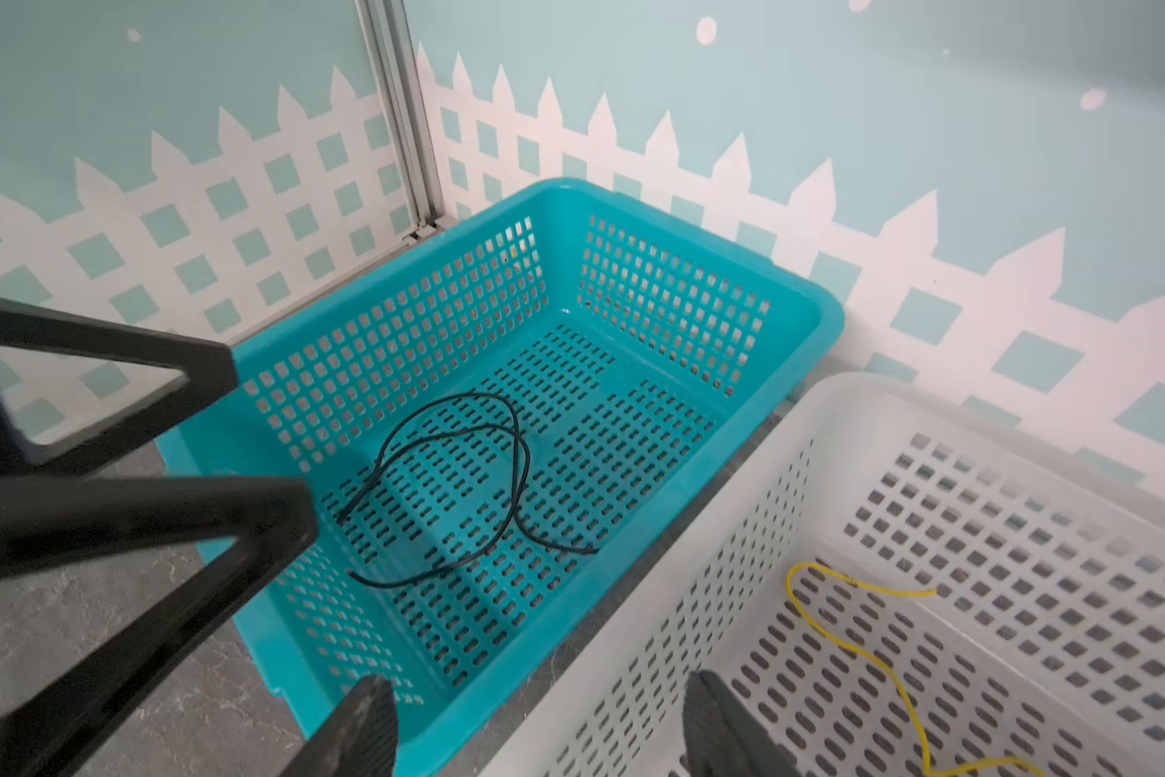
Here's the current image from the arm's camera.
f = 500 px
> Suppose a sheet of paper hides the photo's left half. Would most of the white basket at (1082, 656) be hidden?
no
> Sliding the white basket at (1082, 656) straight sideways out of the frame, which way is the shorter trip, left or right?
right
